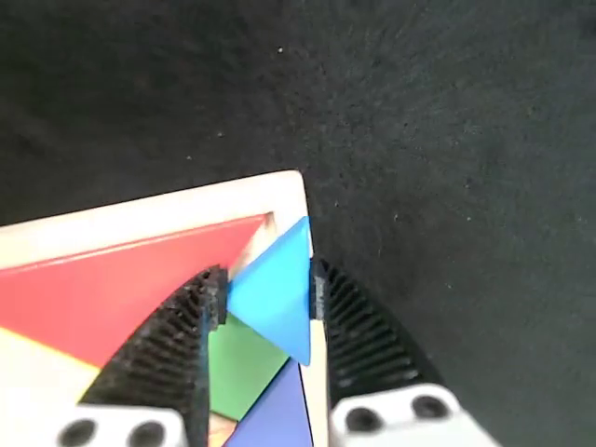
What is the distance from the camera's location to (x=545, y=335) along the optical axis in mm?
192

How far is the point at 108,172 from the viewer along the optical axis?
0.127 meters

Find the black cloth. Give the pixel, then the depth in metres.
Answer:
[447,112], 0.146 metres

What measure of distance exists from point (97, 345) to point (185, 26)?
104 mm

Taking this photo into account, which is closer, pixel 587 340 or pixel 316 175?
pixel 316 175

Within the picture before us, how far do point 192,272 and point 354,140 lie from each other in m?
0.069

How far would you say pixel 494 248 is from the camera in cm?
16.9

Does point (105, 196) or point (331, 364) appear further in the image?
point (105, 196)

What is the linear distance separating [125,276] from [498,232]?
0.454 ft

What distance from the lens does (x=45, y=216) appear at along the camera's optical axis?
0.416 ft

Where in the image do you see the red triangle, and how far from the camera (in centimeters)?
(112, 279), 13.3 centimeters

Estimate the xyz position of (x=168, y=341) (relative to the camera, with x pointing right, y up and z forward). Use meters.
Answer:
(-0.028, -0.028, 0.096)

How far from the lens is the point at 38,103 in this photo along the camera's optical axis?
117 millimetres

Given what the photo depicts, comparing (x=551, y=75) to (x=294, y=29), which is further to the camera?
(x=551, y=75)

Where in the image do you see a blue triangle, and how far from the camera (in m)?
(276, 291), 0.127 m

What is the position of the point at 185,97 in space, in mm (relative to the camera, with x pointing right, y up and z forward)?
(-32, 35, 125)

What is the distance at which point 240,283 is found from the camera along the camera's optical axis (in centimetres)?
12.5

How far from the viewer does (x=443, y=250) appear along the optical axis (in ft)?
0.537

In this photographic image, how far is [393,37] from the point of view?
0.133 meters

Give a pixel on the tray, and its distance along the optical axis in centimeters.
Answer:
[140, 212], 12.8 centimeters

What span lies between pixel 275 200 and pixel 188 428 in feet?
0.247
